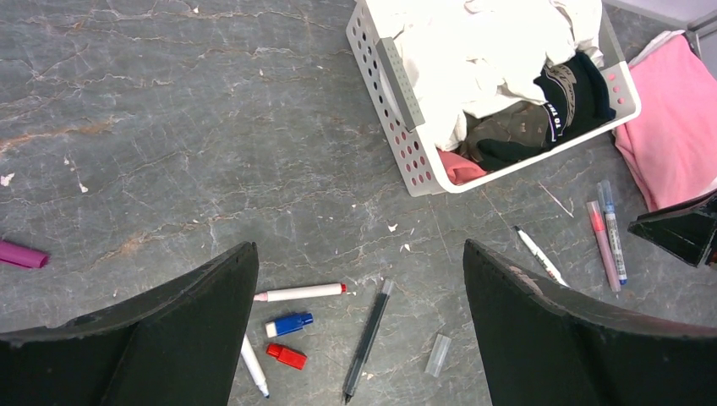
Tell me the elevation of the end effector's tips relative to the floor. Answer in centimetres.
20
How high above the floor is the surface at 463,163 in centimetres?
9
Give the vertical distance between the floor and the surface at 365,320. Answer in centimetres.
0
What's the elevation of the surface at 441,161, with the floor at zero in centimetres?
8
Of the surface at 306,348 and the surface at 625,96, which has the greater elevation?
surface at 625,96
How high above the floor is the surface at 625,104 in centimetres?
7
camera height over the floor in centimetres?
34
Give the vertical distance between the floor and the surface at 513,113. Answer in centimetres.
8
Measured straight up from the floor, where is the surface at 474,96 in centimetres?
8
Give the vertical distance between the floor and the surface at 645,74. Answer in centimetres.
3
